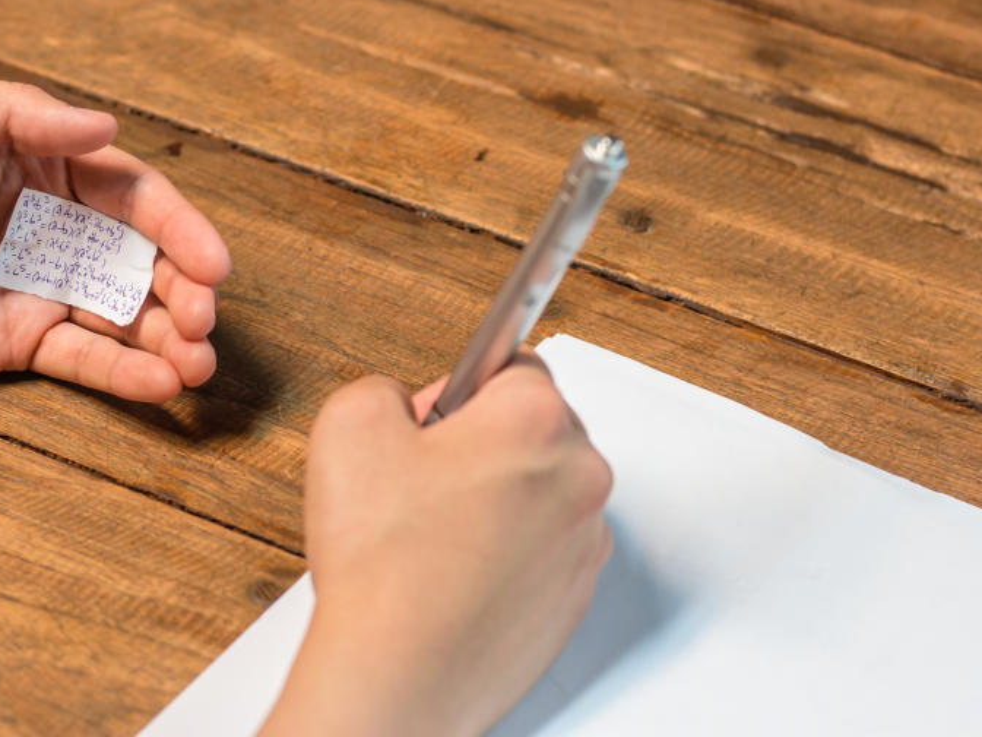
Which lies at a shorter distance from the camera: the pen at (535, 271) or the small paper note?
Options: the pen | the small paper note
the pen

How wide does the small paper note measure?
3.0 centimetres

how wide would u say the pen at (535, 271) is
1.1 centimetres

